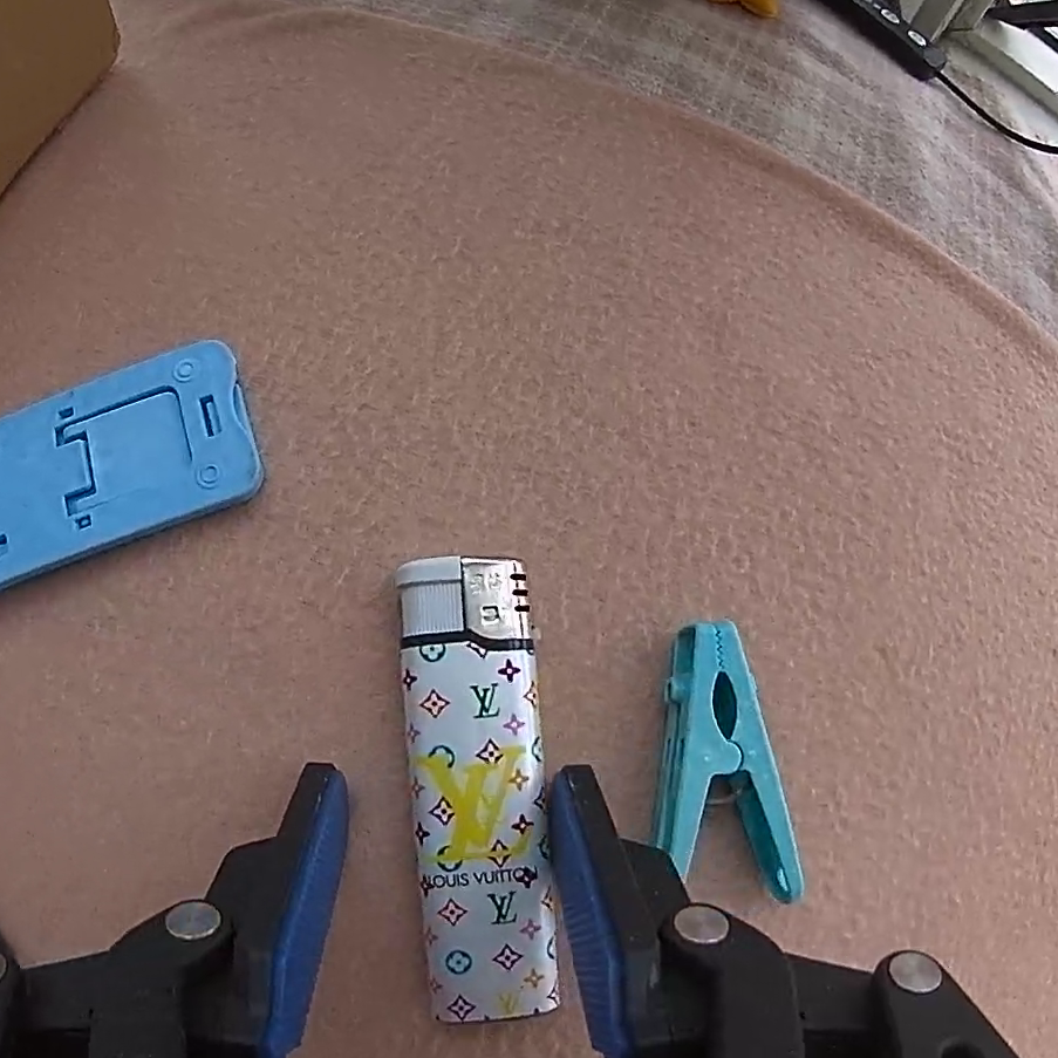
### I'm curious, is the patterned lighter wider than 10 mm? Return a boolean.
True

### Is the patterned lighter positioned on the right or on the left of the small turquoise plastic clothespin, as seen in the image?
Left

